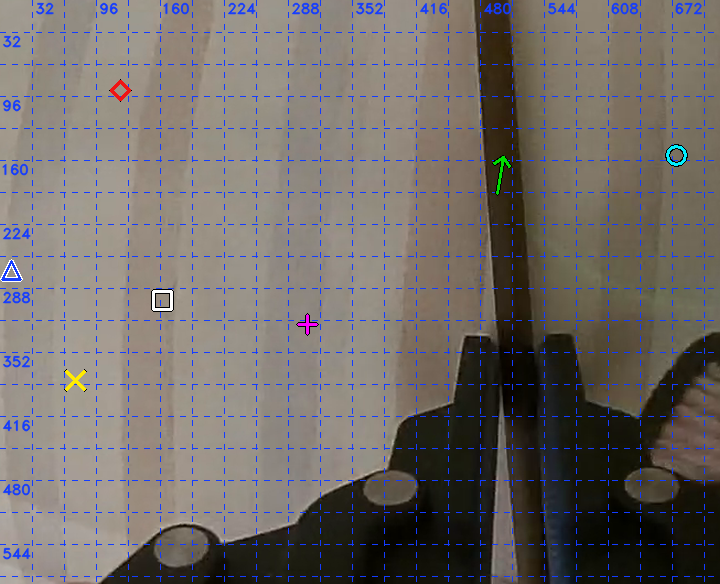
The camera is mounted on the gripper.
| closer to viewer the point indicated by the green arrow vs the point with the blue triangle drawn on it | the point indicated by the green arrow |
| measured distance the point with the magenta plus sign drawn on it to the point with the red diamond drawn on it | 2.7 inches |
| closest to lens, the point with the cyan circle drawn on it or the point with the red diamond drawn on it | the point with the cyan circle drawn on it |
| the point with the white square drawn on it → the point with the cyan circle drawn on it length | 4.4 inches |
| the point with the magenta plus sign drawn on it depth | 5.4 inches |
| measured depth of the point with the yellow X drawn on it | 5.9 inches |
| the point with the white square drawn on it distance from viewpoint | 5.7 inches |
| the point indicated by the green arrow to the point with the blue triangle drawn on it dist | 4.8 inches |
